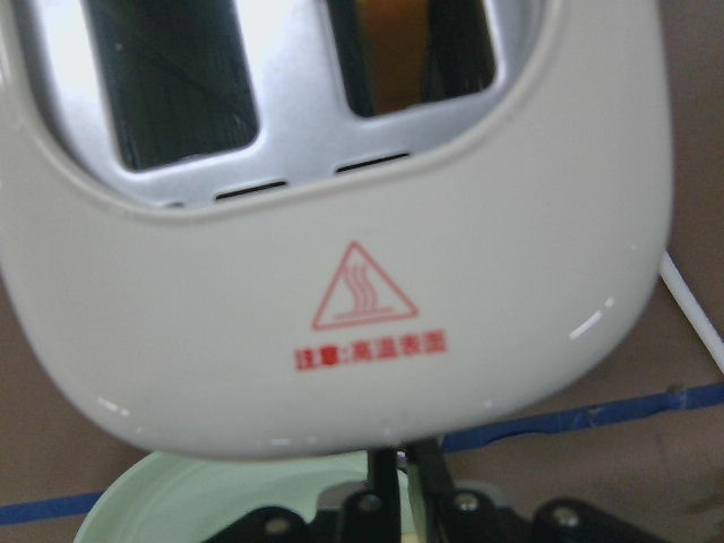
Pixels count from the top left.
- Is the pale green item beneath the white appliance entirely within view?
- No, it is only partly visible.
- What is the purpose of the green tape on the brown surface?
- The tape on the brown surface is blue rather than green, and its purpose is not evident.
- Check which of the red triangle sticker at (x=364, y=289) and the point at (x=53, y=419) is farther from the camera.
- The point at (x=53, y=419)
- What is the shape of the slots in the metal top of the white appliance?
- Rectangular with rounded corners.
